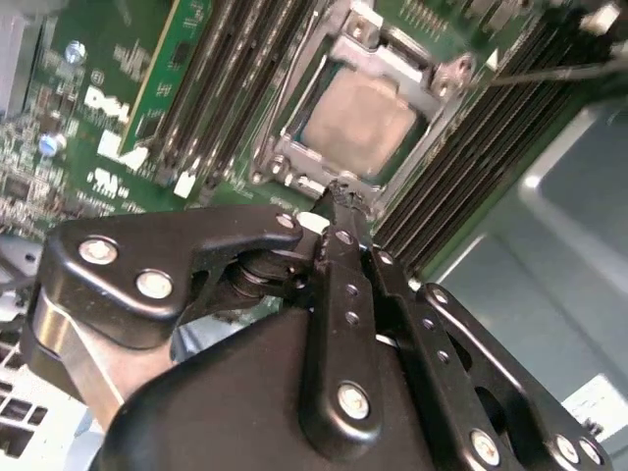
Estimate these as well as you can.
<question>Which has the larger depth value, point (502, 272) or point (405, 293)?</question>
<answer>point (502, 272)</answer>
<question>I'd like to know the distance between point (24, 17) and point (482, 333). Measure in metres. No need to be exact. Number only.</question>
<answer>0.20</answer>
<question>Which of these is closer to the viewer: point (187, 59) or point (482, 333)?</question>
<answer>point (482, 333)</answer>
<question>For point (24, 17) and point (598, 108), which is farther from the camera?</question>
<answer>point (598, 108)</answer>
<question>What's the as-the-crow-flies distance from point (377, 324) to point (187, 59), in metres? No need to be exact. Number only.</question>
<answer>0.13</answer>
